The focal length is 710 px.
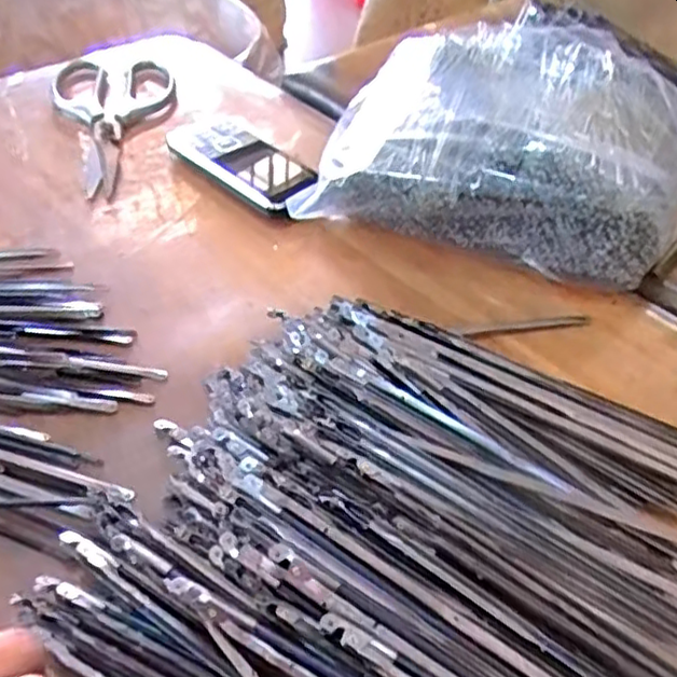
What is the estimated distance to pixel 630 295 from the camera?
0.441m

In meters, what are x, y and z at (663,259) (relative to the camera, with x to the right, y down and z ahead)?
(0.199, -0.049, 0.434)

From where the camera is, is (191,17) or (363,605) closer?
(363,605)

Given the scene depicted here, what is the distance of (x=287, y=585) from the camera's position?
259 mm

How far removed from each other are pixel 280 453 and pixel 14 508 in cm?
11.5

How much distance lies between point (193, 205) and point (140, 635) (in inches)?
11.96

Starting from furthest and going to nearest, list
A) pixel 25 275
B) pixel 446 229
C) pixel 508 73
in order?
pixel 508 73
pixel 446 229
pixel 25 275

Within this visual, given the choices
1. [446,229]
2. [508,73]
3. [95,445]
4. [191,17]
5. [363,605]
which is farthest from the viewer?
[191,17]

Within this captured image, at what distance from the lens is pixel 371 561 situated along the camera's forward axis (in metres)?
0.259

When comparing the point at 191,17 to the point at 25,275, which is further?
the point at 191,17

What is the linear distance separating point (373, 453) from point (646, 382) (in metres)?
0.188

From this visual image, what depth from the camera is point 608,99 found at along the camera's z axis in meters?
0.473

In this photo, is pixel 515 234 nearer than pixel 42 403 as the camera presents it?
No

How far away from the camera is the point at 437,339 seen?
1.201ft

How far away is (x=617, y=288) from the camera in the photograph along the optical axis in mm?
440

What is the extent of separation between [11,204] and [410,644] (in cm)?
39.2

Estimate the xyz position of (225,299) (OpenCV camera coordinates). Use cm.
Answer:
(-6.7, -2.3, 42.2)

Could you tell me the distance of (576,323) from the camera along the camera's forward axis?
1.374ft

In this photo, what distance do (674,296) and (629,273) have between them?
31mm

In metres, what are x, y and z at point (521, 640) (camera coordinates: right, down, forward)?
(0.063, 0.104, 0.246)

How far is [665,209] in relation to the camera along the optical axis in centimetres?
42.1

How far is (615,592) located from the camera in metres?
0.264

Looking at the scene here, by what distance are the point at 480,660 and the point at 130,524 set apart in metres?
0.147
